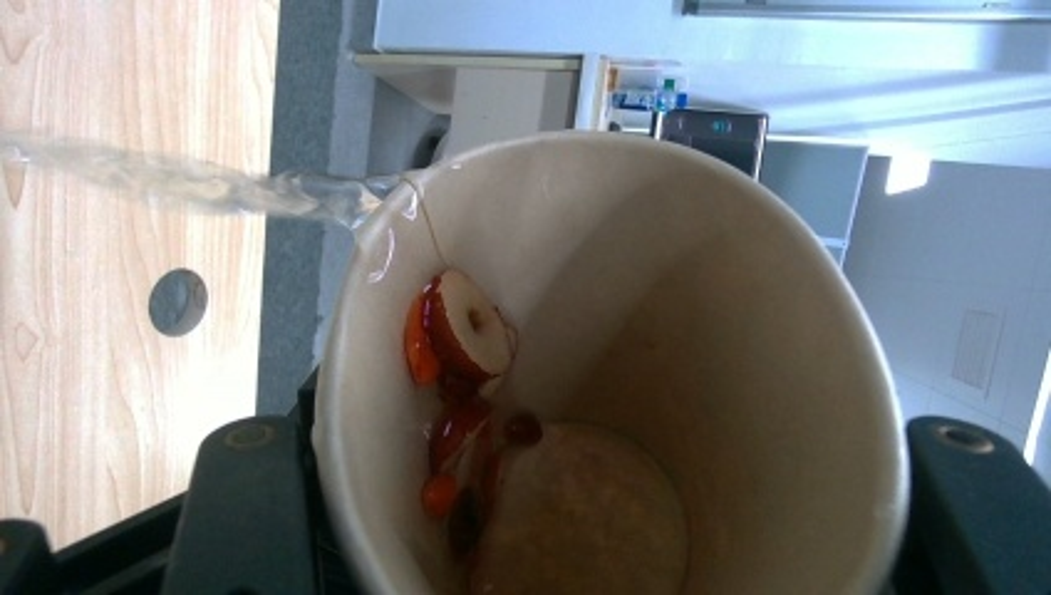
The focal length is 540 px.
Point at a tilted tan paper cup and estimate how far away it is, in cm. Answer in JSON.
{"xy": [608, 373], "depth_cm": 14.3}
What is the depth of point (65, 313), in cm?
31.2
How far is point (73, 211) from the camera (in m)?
0.308
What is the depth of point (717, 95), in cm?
152.5
